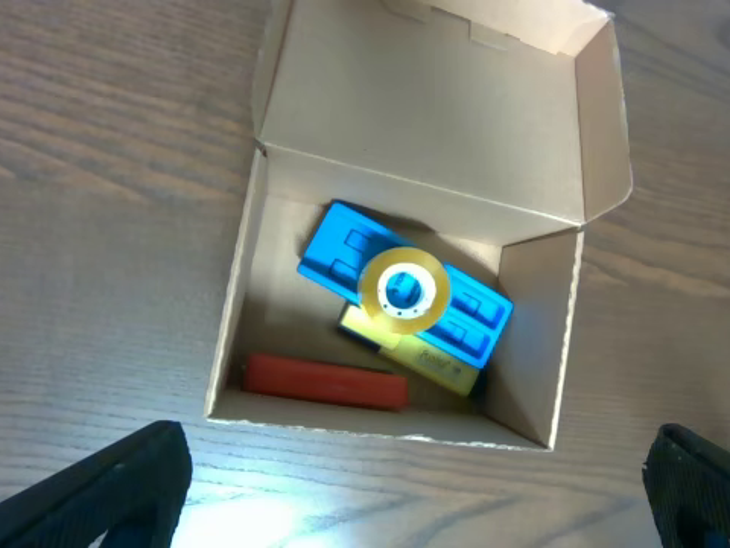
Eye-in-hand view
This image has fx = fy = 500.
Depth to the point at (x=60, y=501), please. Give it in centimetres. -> approximately 7.0 centimetres
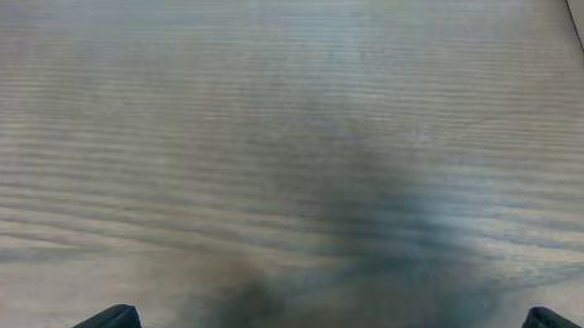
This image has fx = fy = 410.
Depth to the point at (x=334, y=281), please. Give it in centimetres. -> approximately 17.6 centimetres
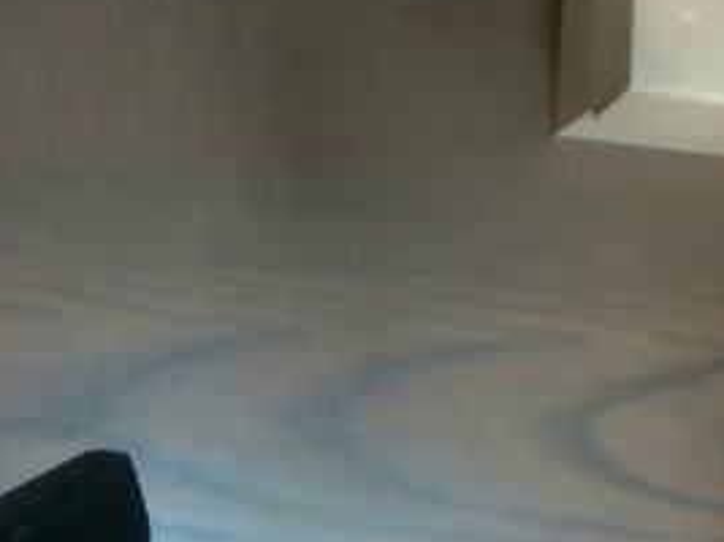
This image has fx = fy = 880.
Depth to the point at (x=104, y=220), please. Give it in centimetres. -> approximately 38.3 centimetres
